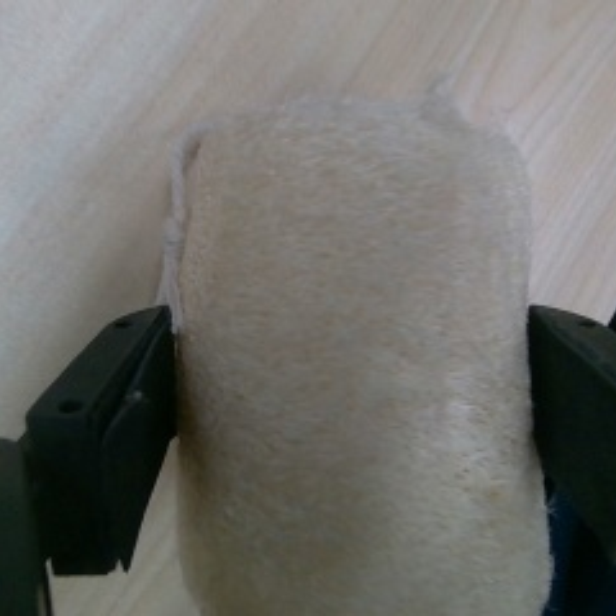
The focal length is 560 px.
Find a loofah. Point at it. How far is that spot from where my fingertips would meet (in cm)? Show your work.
Where the fingertips would meet: pixel (342, 345), depth ~ 11.4 cm
Loofah: pixel (355, 347), depth ~ 8.1 cm
Ahead = object depth - fingertip depth = 8.1 - 11.4 = -3.3 cm
Right of the fingertips ~ -0.1 cm
Down from the fingertips ~ -0.2 cm
Distance = sqrt(ahead**2 + right**2 + down**2) = sqrt((-3.3)**2 + (-0.1)**2 + (-0.2)**2) = 3.3 cm
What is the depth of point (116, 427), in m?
0.069
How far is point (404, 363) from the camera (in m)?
0.081
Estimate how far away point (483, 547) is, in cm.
8.0
